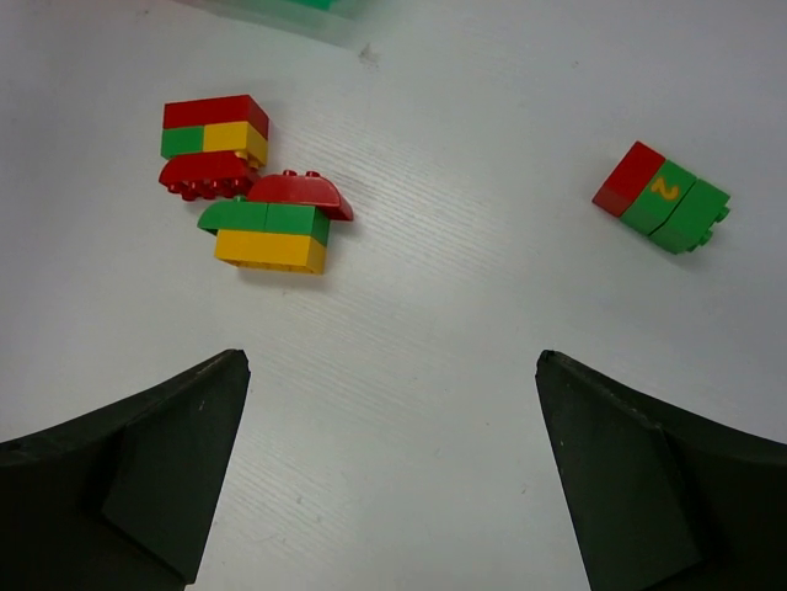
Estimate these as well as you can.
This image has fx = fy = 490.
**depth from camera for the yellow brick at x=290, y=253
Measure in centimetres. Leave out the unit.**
29.7

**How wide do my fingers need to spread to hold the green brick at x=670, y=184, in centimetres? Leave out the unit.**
1.8

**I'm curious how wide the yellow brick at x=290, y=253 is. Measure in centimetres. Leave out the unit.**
2.2

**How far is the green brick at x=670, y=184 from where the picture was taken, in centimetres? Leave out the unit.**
26.1

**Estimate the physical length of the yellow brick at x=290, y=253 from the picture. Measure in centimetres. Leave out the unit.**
6.8

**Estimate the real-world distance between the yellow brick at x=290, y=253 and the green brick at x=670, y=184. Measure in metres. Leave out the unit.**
0.219

